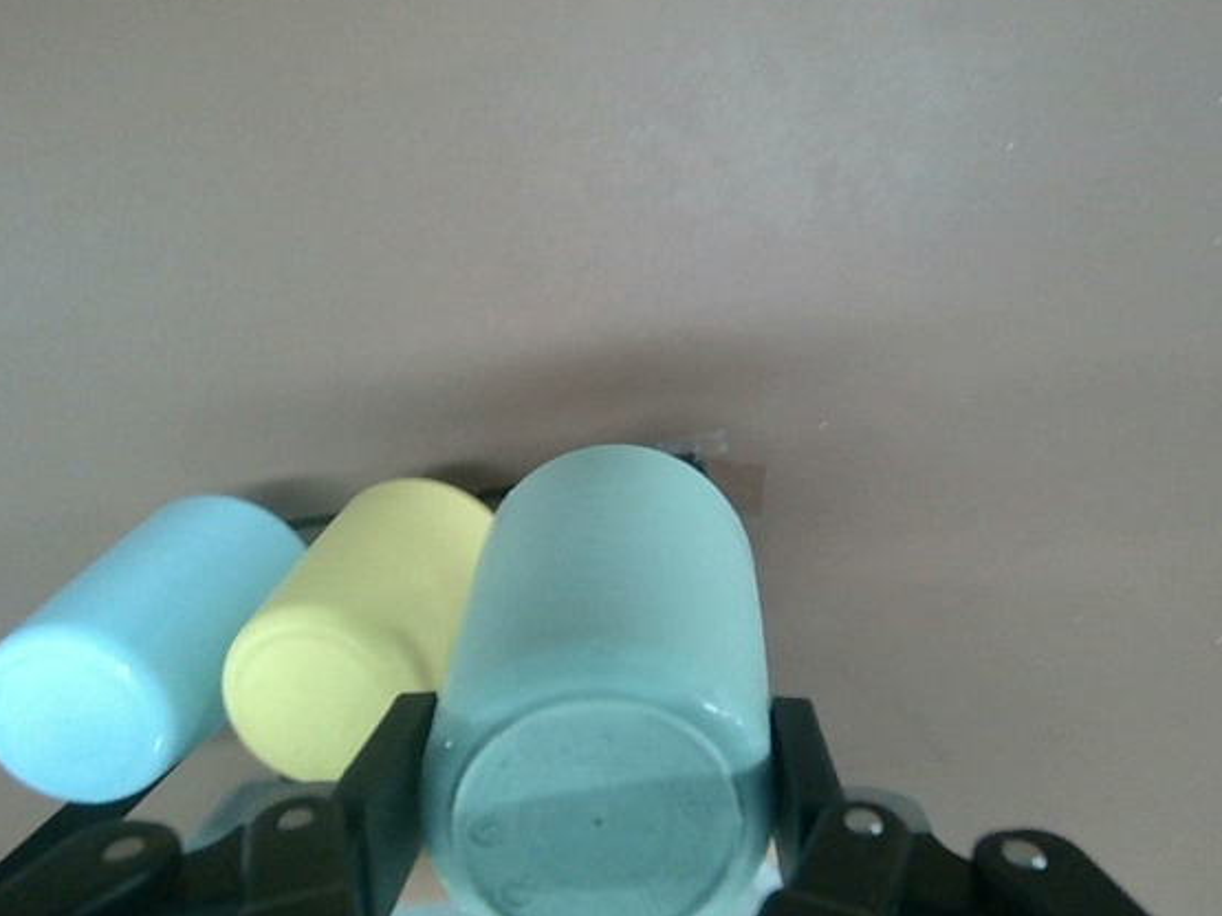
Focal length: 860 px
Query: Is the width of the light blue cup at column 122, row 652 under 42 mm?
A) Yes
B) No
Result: B) No
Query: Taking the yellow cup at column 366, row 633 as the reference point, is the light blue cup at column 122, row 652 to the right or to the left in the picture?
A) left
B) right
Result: A) left
